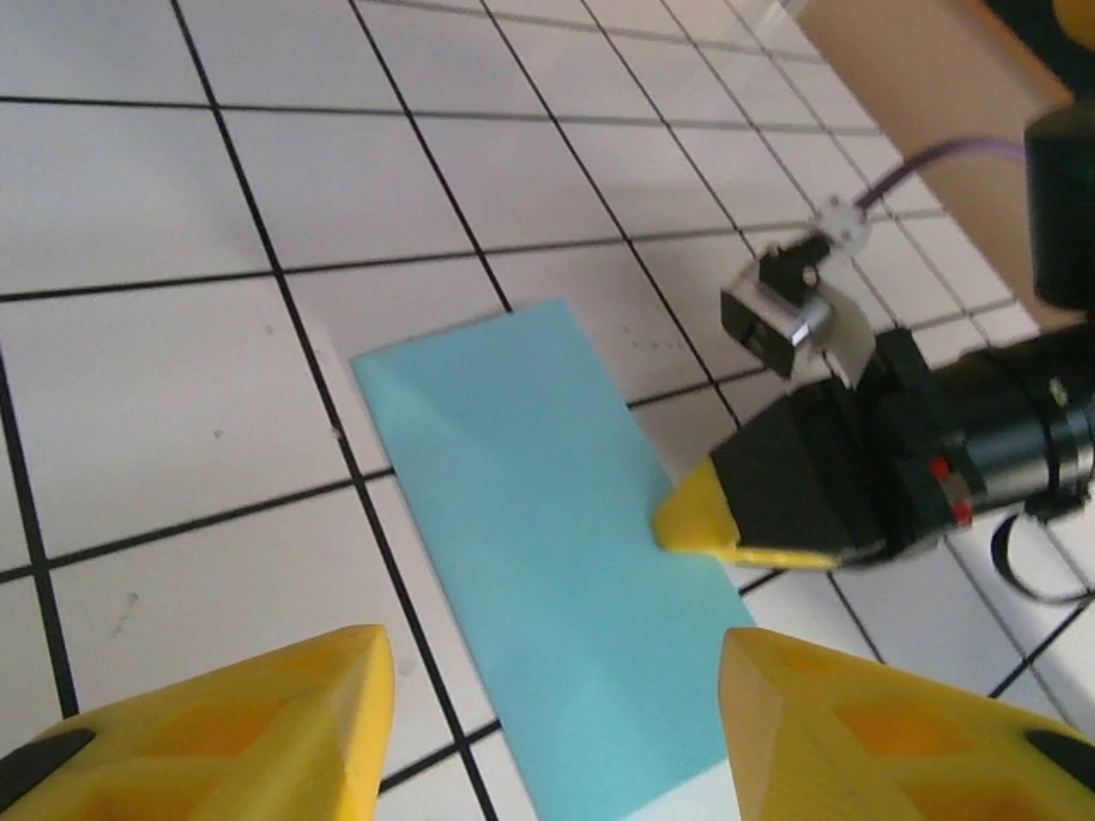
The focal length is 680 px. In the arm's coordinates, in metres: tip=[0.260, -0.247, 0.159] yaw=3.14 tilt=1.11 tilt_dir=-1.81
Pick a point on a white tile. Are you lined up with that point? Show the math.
White tile: pixel (168, 409)
Going straight down, the gripper lands at: (343, 773)
Offset right in the picture ≈ -0.080 m
Offset up in the picture ≈ 0.111 m
Picture right, in the arm's axes = (cos(yaw), sin(yaw)) = (cos(3.14), sin(3.14)) = (-1.000, 0.002)
Picture up, in the arm's axes = (-sin(yaw), cos(yaw)) = (-0.002, -1.000)
Move = offset right × picture right + offset up × picture up = -0.080 × (-1.000, 0.002) + 0.111 × (-0.002, -1.000) = (0.080, -0.111) m
Target = tip + move = (0.260, -0.247) + (0.080, -0.111) = (0.340, -0.358) m
Distance to move = √(0.080² + (-0.111)²) = 0.137 m
Lined up (within 0.02 m)? 0.137 ≥ 0.02, so no
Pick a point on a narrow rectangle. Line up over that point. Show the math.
Narrow rectangle: pixel (531, 474)
Going straight down, the gripper lands at: (343, 773)
Offset right in the picture ≈ 0.060 m
Offset up in the picture ≈ 0.116 m
Picture right, in the arm's axes = (cos(yaw), sin(yaw)) = (cos(3.14), sin(3.14)) = (-1.000, 0.002)
Picture up, in the arm's axes = (-sin(yaw), cos(yaw)) = (-0.002, -1.000)
Move = offset right × picture right + offset up × picture up = 0.060 × (-1.000, 0.002) + 0.116 × (-0.002, -1.000) = (-0.060, -0.116) m
Target = tip + move = (0.260, -0.247) + (-0.060, -0.116) = (0.200, -0.363) m
Distance to move = √((-0.060)² + (-0.116)²) = 0.131 m
Lined up before moving (within 0.02 m)? 0.131 ≥ 0.02, so no
